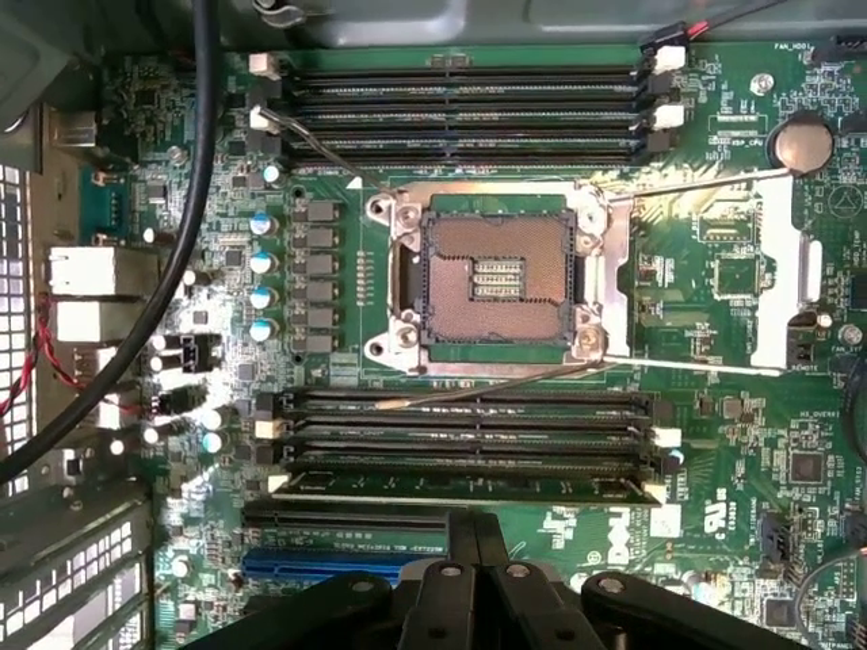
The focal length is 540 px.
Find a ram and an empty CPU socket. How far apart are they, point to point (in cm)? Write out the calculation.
Ram: pixel (461, 484), depth ≈ 19.9 cm
Empty CPU socket: pixel (495, 278), depth ≈ 20.8 cm
Difference in the image plane ≈ 7.9 cm
Depth difference = 20.8 - 19.9 = 0.9 cm
Total distance = √(difference in the image plane² + depth difference²) = √(7.9² + 0.9²) = 8.0 cm
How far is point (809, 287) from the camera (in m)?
0.148
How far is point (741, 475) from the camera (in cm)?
20.6
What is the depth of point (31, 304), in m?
0.183
